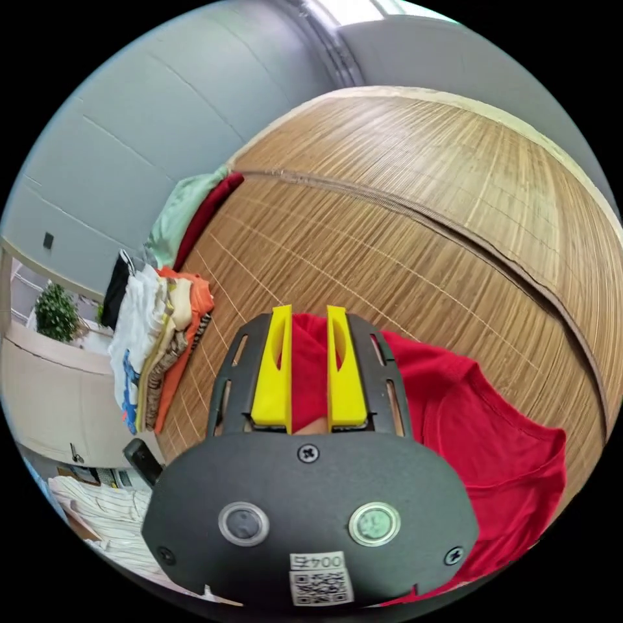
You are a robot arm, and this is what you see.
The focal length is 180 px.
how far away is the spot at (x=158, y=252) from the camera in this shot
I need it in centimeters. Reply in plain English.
The camera sees the spot at (x=158, y=252) at a depth of 44.5 cm.
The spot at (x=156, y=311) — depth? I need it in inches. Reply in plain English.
The spot at (x=156, y=311) lies at roughly 9.5 in from the camera.
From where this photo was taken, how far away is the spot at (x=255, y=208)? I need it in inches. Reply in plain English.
Looking through the camera, the spot at (x=255, y=208) is about 13.3 in away.
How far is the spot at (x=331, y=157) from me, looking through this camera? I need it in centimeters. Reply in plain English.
The spot at (x=331, y=157) lies at roughly 28.6 cm from the camera.
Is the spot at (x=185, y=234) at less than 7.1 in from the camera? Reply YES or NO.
NO.
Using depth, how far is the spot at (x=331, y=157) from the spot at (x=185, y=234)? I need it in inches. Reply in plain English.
In the real scene, the spot at (x=331, y=157) and the spot at (x=185, y=234) are separated by 17.3 in, point to point.
